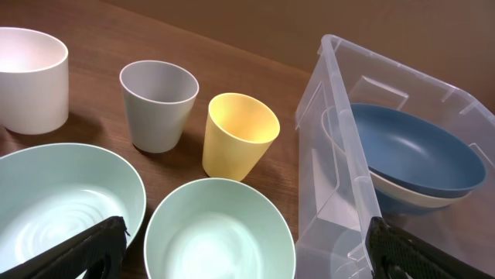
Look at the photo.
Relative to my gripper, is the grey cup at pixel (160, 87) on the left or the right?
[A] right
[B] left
[B]
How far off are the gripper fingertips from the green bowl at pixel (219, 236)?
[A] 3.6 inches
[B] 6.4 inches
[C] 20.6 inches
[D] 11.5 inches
[B]
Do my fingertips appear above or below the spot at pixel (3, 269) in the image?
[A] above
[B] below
[A]
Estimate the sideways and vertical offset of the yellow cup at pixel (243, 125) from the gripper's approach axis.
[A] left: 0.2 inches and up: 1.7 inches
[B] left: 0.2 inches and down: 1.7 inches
[B]
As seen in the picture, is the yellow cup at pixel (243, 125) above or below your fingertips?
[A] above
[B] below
[A]
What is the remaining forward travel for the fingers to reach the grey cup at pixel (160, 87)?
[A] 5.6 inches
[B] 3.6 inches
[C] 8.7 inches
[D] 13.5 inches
[C]
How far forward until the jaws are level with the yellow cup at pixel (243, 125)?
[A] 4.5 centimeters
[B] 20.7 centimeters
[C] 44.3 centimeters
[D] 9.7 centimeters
[B]
